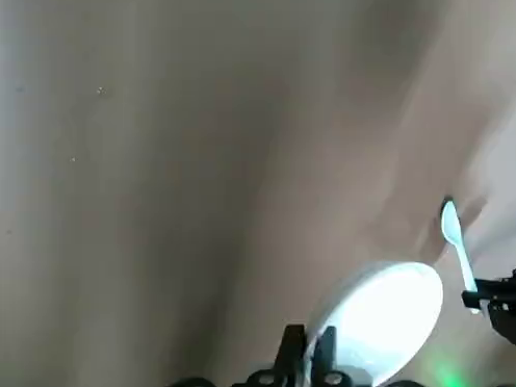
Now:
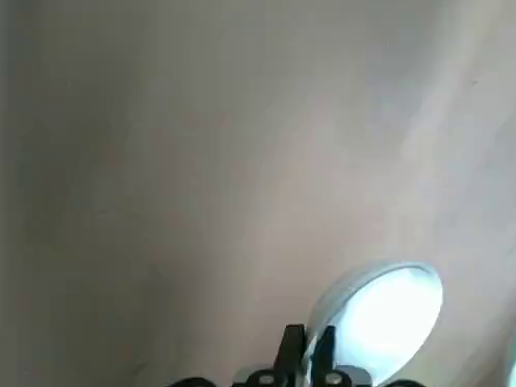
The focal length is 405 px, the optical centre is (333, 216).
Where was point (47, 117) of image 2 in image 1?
[180, 124]
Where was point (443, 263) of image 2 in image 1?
[480, 240]
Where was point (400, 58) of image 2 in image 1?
[457, 65]
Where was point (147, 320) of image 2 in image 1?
[235, 289]
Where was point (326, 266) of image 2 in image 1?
[382, 243]
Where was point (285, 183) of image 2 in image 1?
[356, 173]
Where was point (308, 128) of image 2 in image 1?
[378, 126]
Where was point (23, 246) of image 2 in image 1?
[150, 227]
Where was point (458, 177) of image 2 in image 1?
[498, 165]
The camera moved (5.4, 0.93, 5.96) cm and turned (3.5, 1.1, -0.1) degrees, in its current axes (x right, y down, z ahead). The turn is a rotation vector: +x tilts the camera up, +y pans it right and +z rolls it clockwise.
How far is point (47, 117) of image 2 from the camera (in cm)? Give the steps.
In image 1: (180, 124)
Lens distortion: small
Corrected for the turn = (180, 124) rotated by (-3.5, -1.1, 0.1) degrees = (173, 149)
Disparity in x = 173 - 47 = 126 px
Pixels from centre = 173 - 333 = -160 px
Depth = (focal length · move right - pixels from centre · move ahead) / disparity = (405 · 5.4 - (-160) · 5.96) / 126 = (2187 - (-953.6)) / 126 = 3140.6 / 126 = 24.9 cm
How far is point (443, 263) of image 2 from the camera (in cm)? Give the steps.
In image 1: (480, 240)
Lens distortion: small
Corrected for the turn = (480, 240) rotated by (-3.5, -1.1, 0.1) degrees = (472, 265)
Disparity in x = 472 - 443 = 29 px
Pixels from centre = 472 - 333 = 139 px
Depth = (focal length · move right - pixels from centre · move ahead) / disparity = (405 · 5.4 - 139 · 5.96) / 29 = (2187 - 828.44) / 29 = 1358.56 / 29 = 46.8 cm
